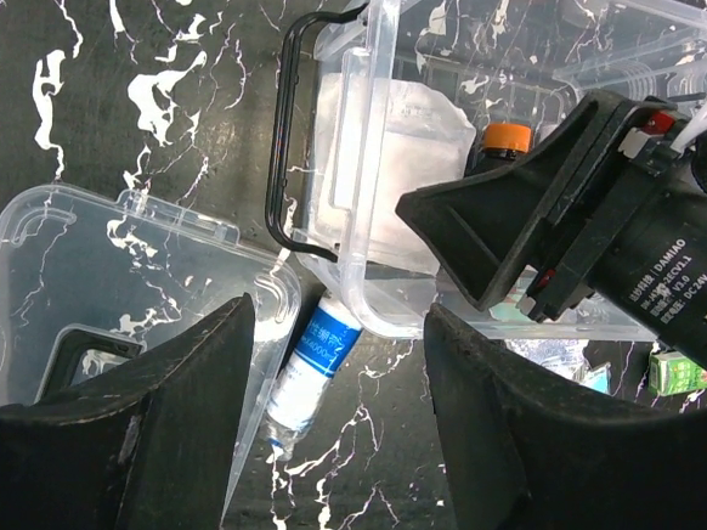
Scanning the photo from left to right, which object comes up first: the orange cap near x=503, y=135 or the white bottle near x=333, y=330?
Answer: The white bottle
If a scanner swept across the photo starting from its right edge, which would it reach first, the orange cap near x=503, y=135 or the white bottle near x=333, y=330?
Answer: The orange cap
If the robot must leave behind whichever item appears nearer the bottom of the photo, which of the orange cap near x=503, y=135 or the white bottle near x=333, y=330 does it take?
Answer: The orange cap
